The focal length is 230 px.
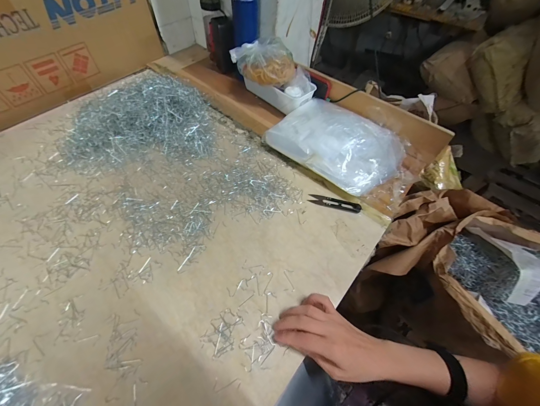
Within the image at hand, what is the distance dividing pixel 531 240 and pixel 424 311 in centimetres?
27.4

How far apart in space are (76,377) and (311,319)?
0.309 m

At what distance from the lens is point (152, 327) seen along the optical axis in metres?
0.329

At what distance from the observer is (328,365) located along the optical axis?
0.297m

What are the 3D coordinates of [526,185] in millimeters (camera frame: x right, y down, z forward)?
(1350, -94, 1228)

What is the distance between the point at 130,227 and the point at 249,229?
21.0 cm

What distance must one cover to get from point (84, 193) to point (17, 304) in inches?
7.81

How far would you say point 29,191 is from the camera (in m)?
0.447

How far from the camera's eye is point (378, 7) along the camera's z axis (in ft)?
2.935

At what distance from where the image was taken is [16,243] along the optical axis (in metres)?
0.387

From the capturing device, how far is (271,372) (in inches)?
12.27

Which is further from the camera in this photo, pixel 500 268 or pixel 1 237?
pixel 500 268

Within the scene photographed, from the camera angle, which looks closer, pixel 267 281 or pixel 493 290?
pixel 267 281

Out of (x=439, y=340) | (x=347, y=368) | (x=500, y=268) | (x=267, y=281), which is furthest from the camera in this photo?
(x=439, y=340)

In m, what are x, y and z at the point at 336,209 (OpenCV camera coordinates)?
(0.131, 0.013, 0.461)

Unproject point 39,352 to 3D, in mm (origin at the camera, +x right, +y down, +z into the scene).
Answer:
(-304, 198, 309)

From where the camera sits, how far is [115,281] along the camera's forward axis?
14.30 inches

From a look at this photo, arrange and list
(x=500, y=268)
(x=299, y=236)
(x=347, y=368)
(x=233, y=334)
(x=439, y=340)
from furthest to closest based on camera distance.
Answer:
(x=439, y=340) > (x=500, y=268) > (x=299, y=236) > (x=233, y=334) > (x=347, y=368)

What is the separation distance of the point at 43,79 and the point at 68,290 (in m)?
0.513

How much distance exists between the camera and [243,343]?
12.93 inches

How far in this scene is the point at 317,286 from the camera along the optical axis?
379 mm

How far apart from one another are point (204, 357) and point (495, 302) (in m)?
0.569
